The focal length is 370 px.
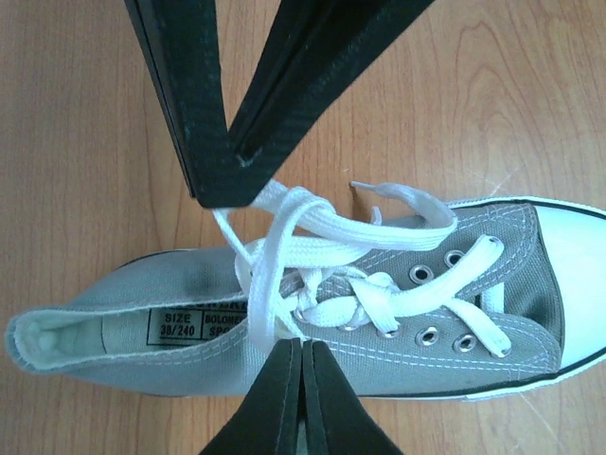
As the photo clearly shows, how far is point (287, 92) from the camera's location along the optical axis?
3.39 inches

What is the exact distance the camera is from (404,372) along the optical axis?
0.14 meters

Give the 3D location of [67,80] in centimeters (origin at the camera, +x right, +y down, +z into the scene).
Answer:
(-13.3, -8.6, 21.1)

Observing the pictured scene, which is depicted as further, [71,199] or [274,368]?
[71,199]

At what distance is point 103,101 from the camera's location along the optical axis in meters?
0.21

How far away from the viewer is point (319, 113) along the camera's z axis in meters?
0.09

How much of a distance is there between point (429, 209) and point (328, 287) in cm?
5.6

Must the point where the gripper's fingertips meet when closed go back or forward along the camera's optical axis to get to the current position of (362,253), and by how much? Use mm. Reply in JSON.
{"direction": "forward", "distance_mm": 22}

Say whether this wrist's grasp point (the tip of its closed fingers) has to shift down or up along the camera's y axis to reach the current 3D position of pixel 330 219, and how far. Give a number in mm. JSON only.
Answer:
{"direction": "up", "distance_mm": 37}

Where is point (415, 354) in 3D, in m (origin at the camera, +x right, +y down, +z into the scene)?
(0.045, 0.048, 0.143)

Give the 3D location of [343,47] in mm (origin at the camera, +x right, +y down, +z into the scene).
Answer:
(9, -38, 77)

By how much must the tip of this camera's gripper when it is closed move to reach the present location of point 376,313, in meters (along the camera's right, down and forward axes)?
(0.026, -0.006, 0.032)

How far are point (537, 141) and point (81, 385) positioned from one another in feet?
0.90

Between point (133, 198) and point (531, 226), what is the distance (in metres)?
0.19

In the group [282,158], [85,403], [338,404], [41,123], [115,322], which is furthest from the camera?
[41,123]

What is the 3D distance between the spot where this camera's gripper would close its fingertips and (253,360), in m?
0.04

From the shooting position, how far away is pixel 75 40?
21.5 cm

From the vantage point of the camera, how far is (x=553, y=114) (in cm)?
21.0

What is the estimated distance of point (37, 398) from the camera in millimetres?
181

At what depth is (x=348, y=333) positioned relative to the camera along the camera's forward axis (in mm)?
135

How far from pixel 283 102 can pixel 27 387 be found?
19.5cm

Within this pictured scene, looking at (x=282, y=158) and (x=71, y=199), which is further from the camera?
(x=71, y=199)

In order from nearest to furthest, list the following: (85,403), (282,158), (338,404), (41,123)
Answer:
(338,404), (282,158), (85,403), (41,123)

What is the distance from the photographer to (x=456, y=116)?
0.21 m

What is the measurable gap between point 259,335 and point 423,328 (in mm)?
72

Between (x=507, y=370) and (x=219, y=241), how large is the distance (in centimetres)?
14.5

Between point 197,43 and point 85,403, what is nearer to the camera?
point 197,43
